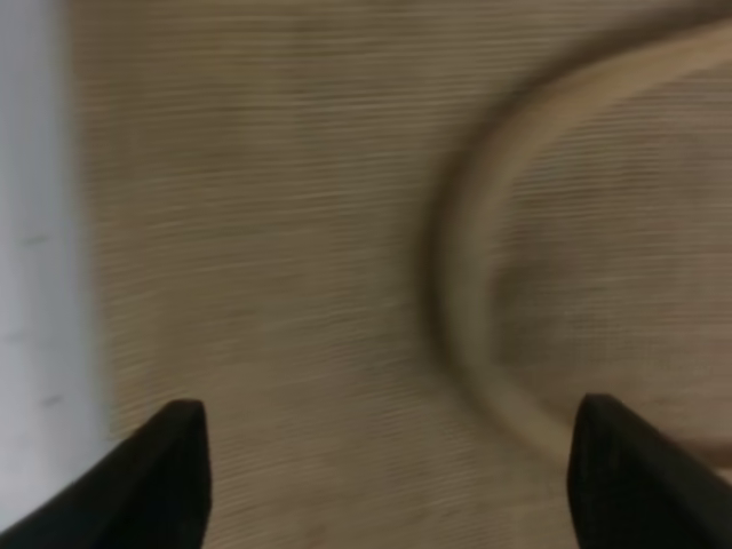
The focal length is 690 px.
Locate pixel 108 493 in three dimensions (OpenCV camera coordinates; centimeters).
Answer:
(-3.4, 2.7, 9.0)

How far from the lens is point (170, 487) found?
0.103 metres

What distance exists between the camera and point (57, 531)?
0.267 ft

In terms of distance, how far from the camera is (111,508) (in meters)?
0.086

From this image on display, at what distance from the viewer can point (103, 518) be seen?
84mm

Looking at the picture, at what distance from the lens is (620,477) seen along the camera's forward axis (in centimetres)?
10.3

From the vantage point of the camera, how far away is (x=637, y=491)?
9.8 cm

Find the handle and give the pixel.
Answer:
(479, 286)

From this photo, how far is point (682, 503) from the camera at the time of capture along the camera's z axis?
8.7cm

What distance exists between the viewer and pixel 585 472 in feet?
0.385
